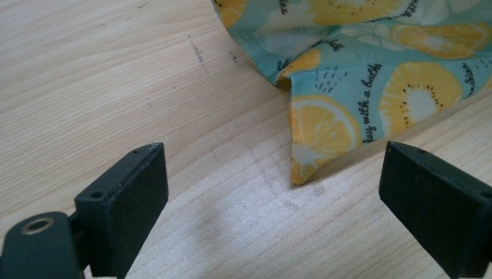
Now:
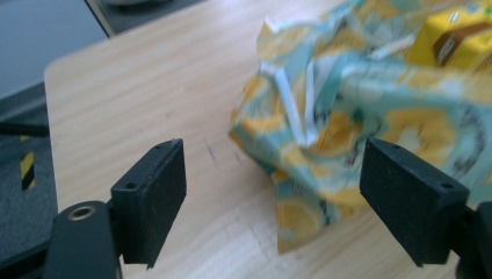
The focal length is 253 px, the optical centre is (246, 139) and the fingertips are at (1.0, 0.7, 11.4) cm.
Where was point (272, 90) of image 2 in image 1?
out of view
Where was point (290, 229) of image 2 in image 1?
[311, 147]
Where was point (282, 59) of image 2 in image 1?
out of view
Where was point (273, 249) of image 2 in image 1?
[282, 179]
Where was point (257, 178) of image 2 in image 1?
[262, 83]
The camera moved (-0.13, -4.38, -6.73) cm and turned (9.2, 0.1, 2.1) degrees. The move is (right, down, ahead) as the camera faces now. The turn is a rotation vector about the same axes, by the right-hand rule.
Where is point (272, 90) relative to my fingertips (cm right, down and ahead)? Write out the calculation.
In image 1: out of view, so can't triangulate
Depth ~ 16.7 cm
Right of the camera = (x - centre x) * depth / focal length = (272 - 246) * 16.7 / 253 = 1.7 cm
Down from the camera = (y - centre y) * depth / focal length = (90 - 139) * 16.7 / 253 = -3.2 cm
Offset = (right, down, depth) - fingertips = (1.7, -3.2, 16.7) - (1.0, 0.7, 11.4) = (0.7, -3.9, 5.3) cm
Is that point where the fingertips would close? no
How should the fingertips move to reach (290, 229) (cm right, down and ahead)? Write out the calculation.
In image 1: (311, 147)
Lens distortion: small
Without the rotation = (311, 147) rotated by (-9.2, -0.1, -2.1) degrees = (313, 186)
Parallax in y = 186 - 229 = -43 px
Pixels from centre = 186 - 139 = 47 px
Depth = (focal length * move down - pixels from centre * move ahead) / parallax = (253 * (-4.38) - 47 * (-6.73)) / (-43) = (-1108.14 - (-316.31)) / (-43) = -791.83 / (-43) = 18.4 cm
Right of the camera = (x - centre x) * depth / focal length = (290 - 246) * 18.4 / 253 = 3.2 cm
Down from the camera = (y - centre y) * depth / focal length = (229 - 139) * 18.4 / 253 = 6.5 cm
Offset = (right, down, depth) - fingertips = (3.2, 6.5, 18.4) - (1.0, 0.7, 11.4) = (2.2, 5.8, 7.0) cm
Is that point where the fingertips would close? no
